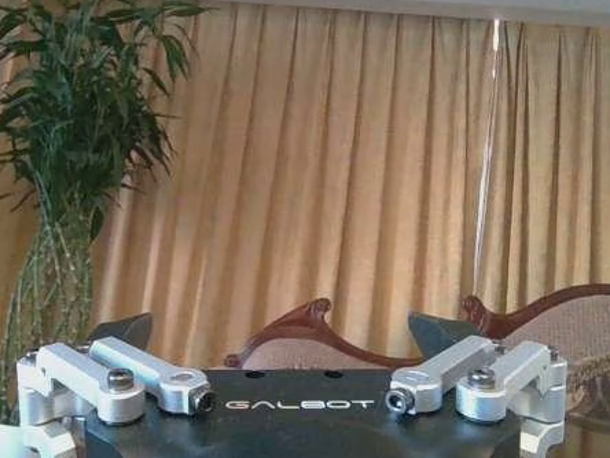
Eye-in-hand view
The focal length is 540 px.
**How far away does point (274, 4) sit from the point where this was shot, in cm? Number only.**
276.3

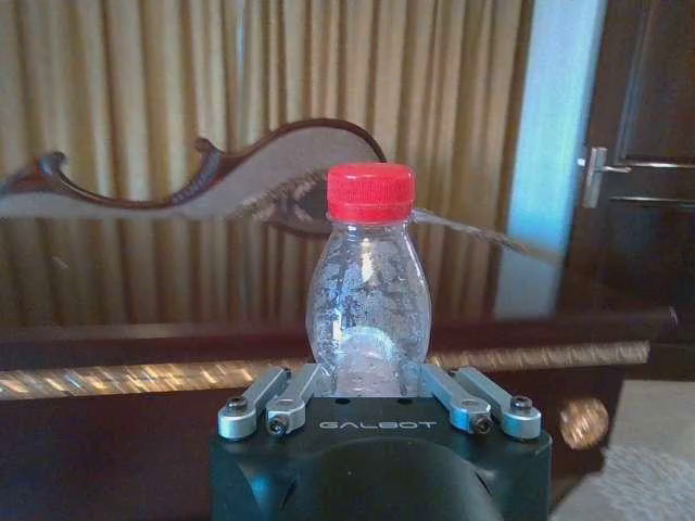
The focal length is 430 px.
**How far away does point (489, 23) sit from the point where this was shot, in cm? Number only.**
241.4

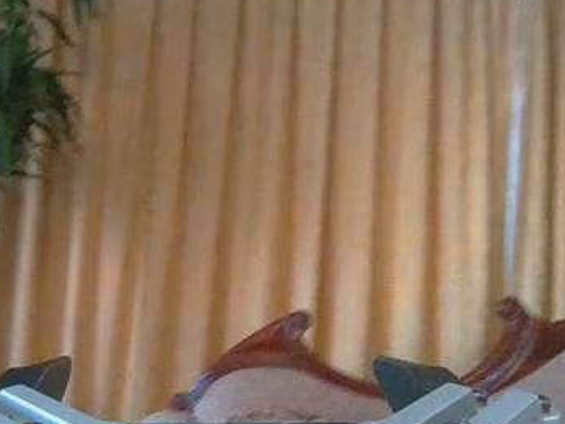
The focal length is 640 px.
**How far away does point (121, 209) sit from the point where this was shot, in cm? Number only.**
236.8

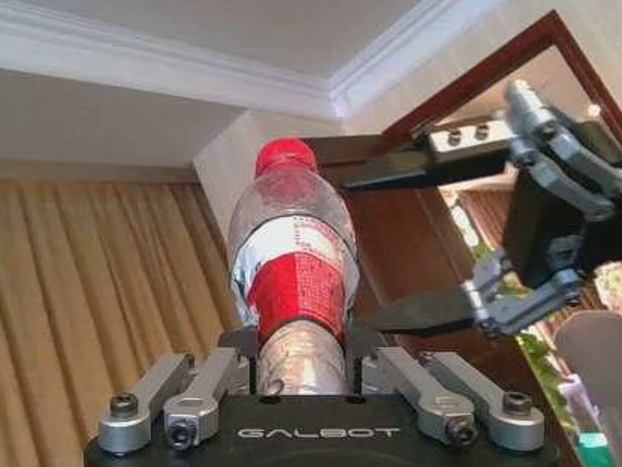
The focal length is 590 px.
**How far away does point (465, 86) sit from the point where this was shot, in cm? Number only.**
268.2

